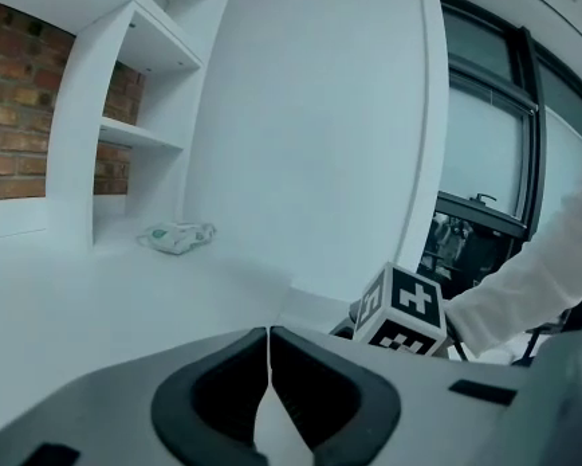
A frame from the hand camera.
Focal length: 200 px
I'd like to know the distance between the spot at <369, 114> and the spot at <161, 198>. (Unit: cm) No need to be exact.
Roughly 76cm.
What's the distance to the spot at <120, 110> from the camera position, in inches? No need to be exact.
Depth: 18in.
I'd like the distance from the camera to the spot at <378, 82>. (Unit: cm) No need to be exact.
The camera is 65cm from the spot at <378, 82>.
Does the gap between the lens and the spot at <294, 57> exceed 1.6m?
no
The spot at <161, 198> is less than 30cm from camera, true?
no
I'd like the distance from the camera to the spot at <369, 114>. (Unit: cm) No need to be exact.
Somewhere near 68cm.
